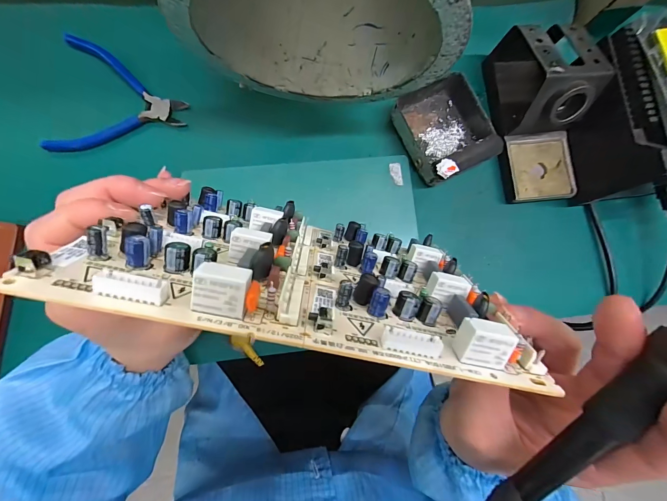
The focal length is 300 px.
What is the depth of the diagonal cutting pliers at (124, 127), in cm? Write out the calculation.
Opposite edges: (40, 145), (189, 105)
Physical size parallel to the image plane ≈ 14.5 cm
Size in the image = √((189 − 40)² + (145 − 105)²) = 154 px
Depth = focal length × physical size / size in the image = 300 × 14.5 / 154 = 28.2 cm
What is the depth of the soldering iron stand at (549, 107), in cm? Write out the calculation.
Opposite edges: (554, 24), (554, 199)
Physical size parallel to the image plane ≈ 17.1 cm
Size in the image = 199 − 24 = 175 px
Depth = focal length × physical size / size in the image = 300 × 17.1 / 175 = 29.3 cm
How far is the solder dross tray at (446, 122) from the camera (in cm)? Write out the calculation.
Opposite edges: (425, 87), (466, 169)
Physical size parallel to the image plane ≈ 9.1 cm
Size in the image = √((466 − 425)² + (169 − 87)²) = 92 px
Depth = focal length × physical size / size in the image = 300 × 9.1 / 92 = 29.7 cm
